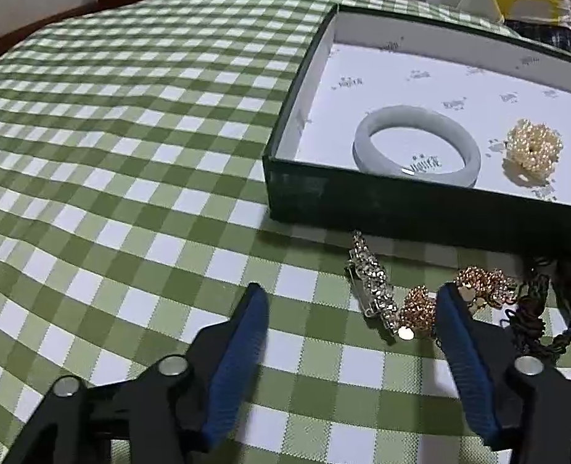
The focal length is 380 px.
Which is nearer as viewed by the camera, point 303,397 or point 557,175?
point 303,397

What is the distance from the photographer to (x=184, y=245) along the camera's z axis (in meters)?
0.159

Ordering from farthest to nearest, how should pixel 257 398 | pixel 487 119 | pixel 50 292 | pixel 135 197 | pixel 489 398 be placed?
pixel 487 119, pixel 135 197, pixel 50 292, pixel 257 398, pixel 489 398

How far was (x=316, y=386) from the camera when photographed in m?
0.120

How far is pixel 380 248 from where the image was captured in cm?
15.7

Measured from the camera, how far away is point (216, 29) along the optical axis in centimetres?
31.5

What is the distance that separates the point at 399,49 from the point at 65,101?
273mm

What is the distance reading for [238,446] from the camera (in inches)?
4.23

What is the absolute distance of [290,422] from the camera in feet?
0.370

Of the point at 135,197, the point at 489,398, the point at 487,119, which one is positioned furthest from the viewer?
the point at 487,119

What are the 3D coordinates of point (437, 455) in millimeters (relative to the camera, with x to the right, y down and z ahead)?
(45, 75, 101)

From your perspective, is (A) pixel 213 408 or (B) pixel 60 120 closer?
(A) pixel 213 408

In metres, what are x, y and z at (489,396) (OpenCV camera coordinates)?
(0.040, 0.035, 0.065)

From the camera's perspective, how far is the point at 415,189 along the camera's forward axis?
0.133 m

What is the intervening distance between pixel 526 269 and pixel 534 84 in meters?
0.213

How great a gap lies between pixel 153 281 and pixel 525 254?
16.3cm

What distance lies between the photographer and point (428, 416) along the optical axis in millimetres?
111

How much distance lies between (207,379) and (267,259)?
0.262 ft

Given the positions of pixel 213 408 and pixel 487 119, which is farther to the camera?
pixel 487 119

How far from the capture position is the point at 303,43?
29.0 cm

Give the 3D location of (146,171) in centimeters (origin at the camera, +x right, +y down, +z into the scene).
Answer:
(-7.4, -3.0, 18.9)

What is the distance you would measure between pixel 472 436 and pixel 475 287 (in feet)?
0.184

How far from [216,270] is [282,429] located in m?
0.067
